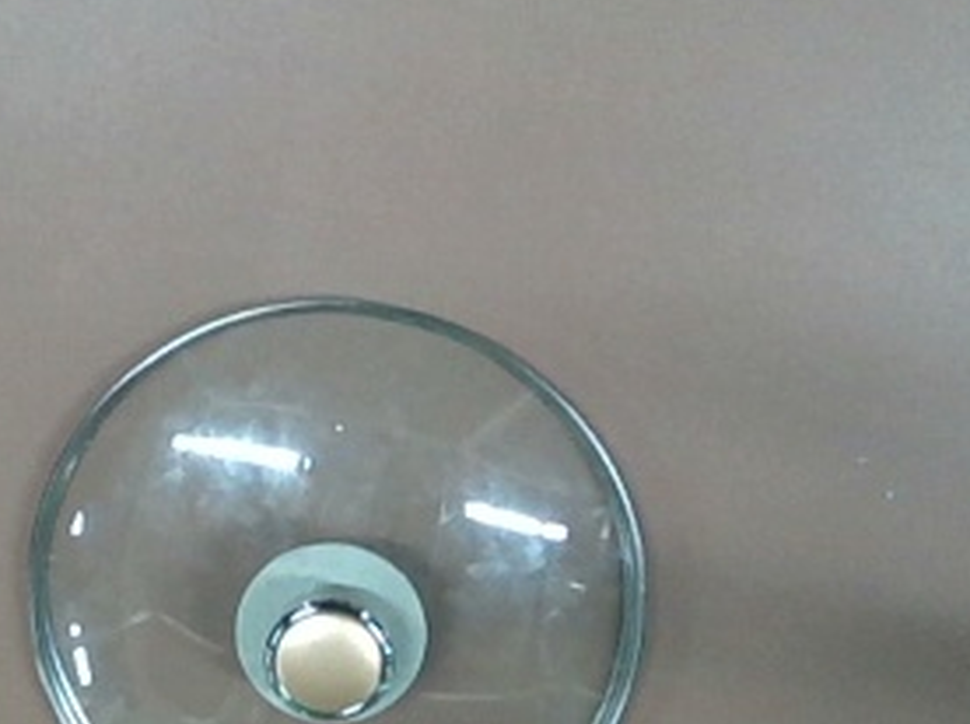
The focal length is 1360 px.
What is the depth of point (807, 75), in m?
0.49
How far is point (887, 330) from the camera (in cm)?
50.6
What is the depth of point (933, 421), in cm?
51.0
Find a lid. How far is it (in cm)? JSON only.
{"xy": [337, 554], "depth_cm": 50.6}
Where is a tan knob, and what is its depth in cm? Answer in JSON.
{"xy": [330, 659], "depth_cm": 48.1}
